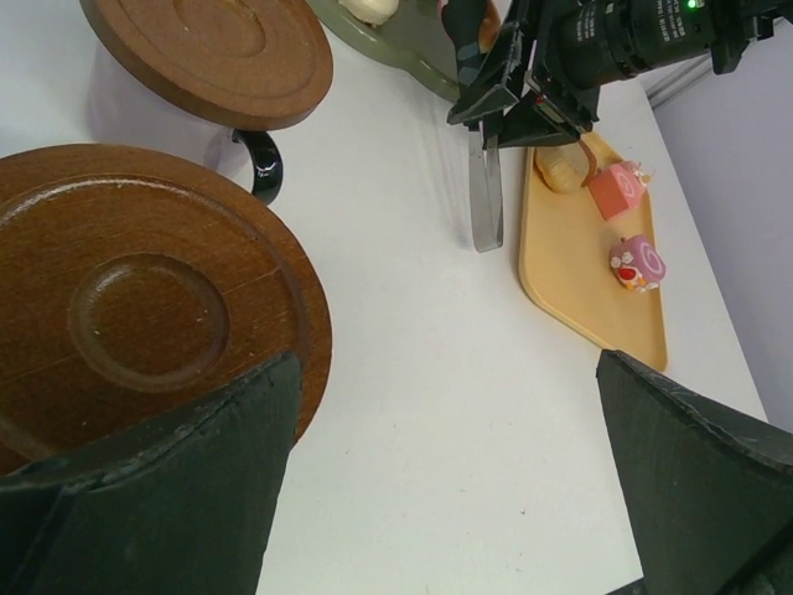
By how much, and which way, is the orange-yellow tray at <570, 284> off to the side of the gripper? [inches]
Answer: Right 4.6 in.
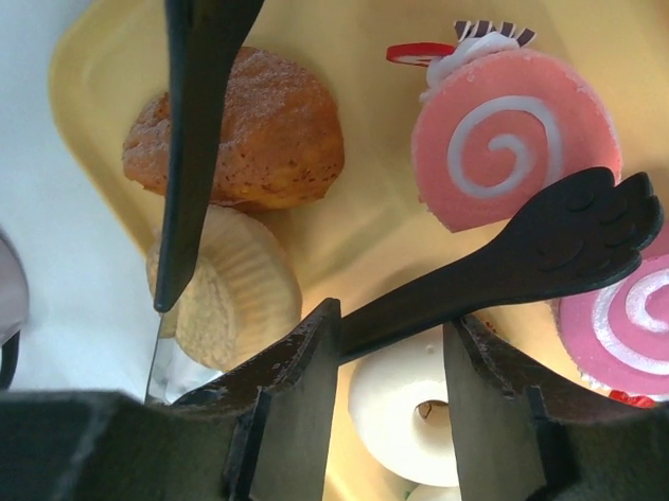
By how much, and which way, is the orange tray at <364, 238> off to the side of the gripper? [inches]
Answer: Left 0.5 in.
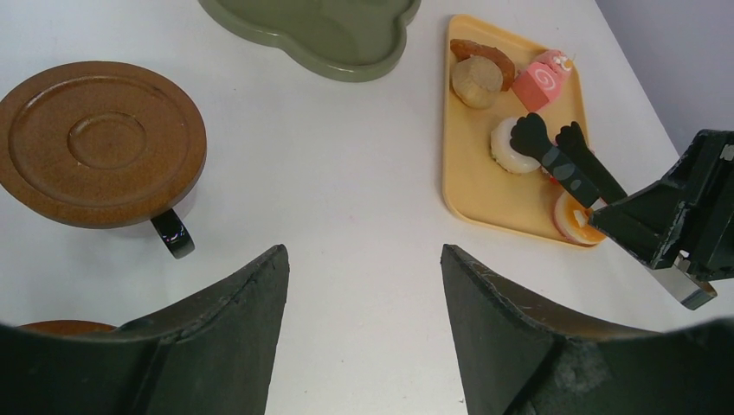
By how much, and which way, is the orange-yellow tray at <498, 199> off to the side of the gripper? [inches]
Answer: Right 6.0 in.
